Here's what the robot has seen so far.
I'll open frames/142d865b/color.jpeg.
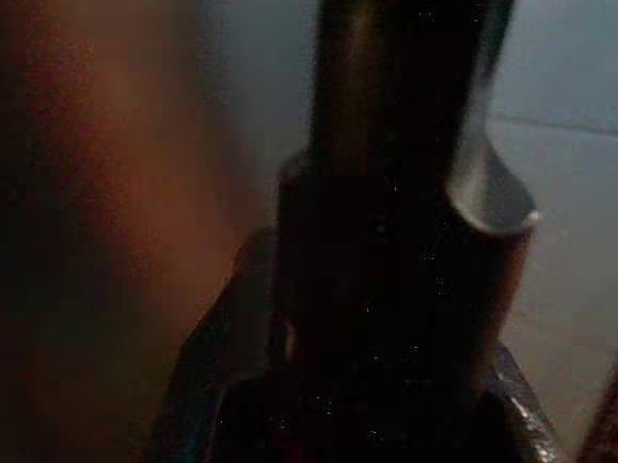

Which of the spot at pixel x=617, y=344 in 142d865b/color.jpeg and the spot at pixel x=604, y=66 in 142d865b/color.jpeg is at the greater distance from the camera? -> the spot at pixel x=617, y=344 in 142d865b/color.jpeg
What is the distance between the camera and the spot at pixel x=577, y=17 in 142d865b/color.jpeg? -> 370 mm
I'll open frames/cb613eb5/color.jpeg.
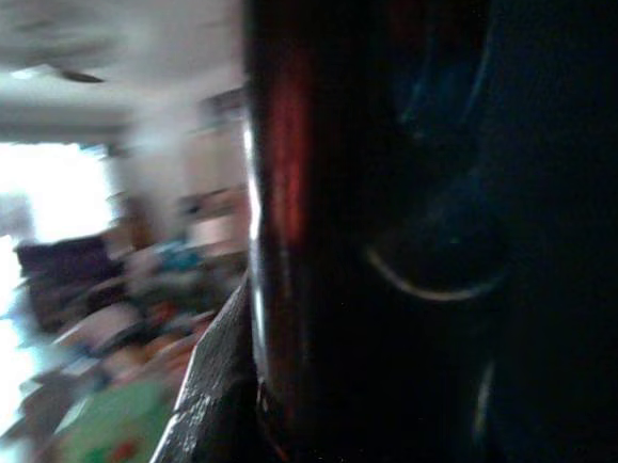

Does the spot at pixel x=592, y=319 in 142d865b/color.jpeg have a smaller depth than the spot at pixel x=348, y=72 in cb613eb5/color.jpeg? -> no
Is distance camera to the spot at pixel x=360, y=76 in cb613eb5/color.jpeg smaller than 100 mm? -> yes
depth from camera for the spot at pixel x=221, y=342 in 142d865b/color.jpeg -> 64 mm
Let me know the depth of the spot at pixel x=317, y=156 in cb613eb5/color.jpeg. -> 71 mm
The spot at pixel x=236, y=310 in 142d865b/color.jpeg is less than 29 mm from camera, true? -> no
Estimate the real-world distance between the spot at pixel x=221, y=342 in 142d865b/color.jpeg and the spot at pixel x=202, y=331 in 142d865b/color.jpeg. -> 5 mm
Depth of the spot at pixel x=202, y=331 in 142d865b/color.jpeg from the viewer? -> 68 mm
